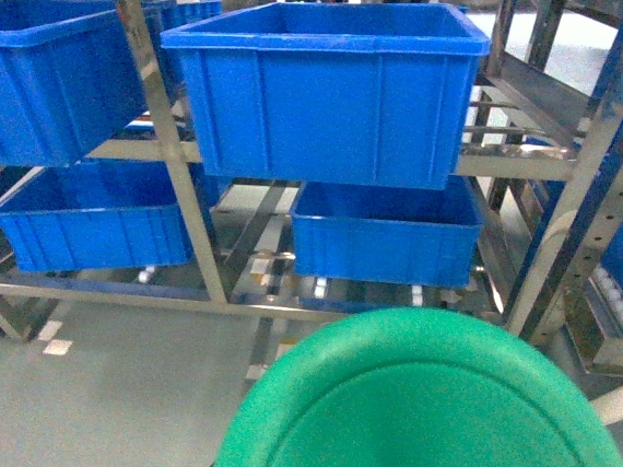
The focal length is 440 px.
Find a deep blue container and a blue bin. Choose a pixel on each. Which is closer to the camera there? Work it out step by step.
Deep blue container: at (57, 84), depth ~ 57.8 cm
Blue bin: at (420, 248), depth ~ 99.9 cm
Compare the depths: 57.8 < 99.9
Closer: deep blue container
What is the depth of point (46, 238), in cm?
103.8
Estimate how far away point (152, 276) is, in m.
1.122
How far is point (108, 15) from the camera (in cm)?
67.1
